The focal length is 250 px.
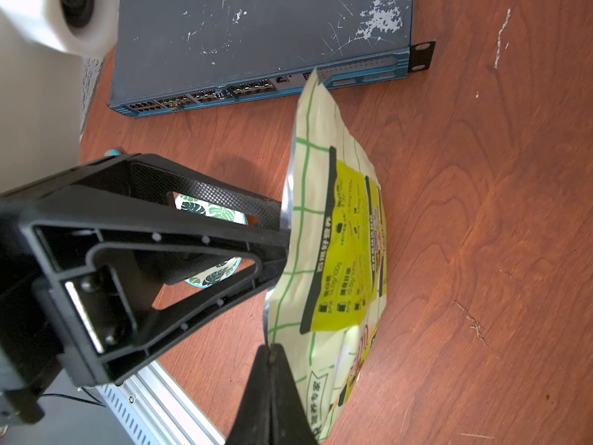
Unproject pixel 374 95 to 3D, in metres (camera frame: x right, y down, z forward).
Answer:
(0.087, -0.135, 0.291)

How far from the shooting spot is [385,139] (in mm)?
285

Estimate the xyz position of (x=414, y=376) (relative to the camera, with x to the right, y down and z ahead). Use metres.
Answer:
(0.116, 0.144, 0.265)

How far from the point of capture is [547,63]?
244mm

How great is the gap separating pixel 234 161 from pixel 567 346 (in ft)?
1.243

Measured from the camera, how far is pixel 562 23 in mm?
242

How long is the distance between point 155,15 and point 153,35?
2.9cm

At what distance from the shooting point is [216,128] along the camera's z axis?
0.364 metres

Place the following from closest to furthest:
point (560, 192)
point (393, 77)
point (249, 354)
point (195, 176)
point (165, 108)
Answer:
point (195, 176), point (560, 192), point (393, 77), point (249, 354), point (165, 108)

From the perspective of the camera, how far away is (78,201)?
7.9cm

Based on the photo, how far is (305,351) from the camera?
0.107m

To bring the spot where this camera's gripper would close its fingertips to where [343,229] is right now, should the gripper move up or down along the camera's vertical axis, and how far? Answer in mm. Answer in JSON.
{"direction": "up", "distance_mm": 46}

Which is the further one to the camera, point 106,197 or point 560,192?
point 560,192

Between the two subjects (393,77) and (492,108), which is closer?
(492,108)

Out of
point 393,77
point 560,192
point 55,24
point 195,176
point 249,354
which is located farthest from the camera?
point 249,354

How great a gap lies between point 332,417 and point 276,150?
0.897ft

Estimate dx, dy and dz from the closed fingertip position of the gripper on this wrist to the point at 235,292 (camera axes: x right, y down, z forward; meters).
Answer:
(-0.020, -0.020, 0.017)

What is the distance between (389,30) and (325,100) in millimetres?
202

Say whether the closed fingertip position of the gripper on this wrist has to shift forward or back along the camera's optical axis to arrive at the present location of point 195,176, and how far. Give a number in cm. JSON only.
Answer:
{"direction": "forward", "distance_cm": 2.9}

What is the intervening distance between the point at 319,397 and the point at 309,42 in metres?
0.303

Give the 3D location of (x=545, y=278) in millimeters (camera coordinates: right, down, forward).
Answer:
(212, 45, 237)

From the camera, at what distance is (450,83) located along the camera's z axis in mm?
268

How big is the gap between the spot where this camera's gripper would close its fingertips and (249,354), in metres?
0.263

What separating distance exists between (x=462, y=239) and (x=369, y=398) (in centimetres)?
18.1

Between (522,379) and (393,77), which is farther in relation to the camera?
(393,77)

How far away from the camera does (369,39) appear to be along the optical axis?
0.253 m

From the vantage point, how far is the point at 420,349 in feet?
0.867
